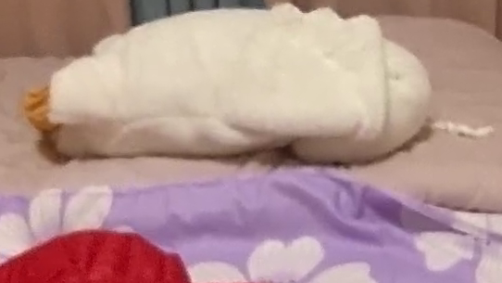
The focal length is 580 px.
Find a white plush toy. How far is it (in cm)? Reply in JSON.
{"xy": [212, 82], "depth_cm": 72.8}
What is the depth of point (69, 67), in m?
0.754
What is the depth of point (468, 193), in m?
0.704
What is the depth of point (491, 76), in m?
1.060
